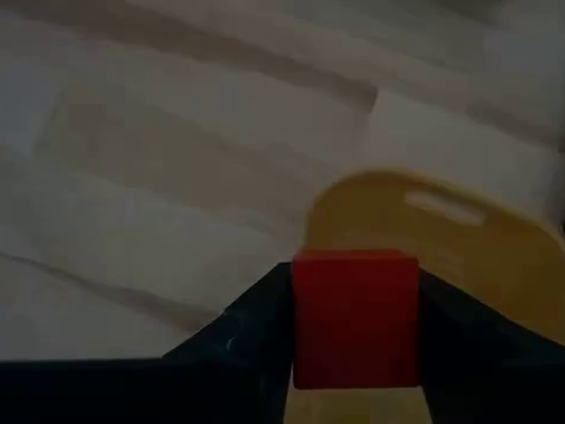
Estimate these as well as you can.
What's the depth of the red block located at column 356, row 317 in this frame?

The distance from the camera to the red block located at column 356, row 317 is 8.4 cm.

What depth does the camera see the yellow bin located at column 453, row 246 at?

The yellow bin located at column 453, row 246 lies at roughly 16.4 cm from the camera.

Give me the difference in range between the surface at column 108, row 278 and the surface at column 401, row 176, the first being farther.

The front-to-back separation from the surface at column 401, row 176 back to the surface at column 108, row 278 is 5.5 cm.

Depth reading at the surface at column 87, row 335?

From the viewpoint of this photo, the surface at column 87, row 335 is 18.5 cm away.

i need the depth for the surface at column 446, row 157

From the lens, the surface at column 446, row 157 is about 19.5 cm away.

depth of the surface at column 553, row 60

The camera's distance to the surface at column 553, row 60 comes out to 20.2 cm.

Compute the depth of the surface at column 204, row 304 in camera coordinates.

Looking through the camera, the surface at column 204, row 304 is about 18.7 cm away.

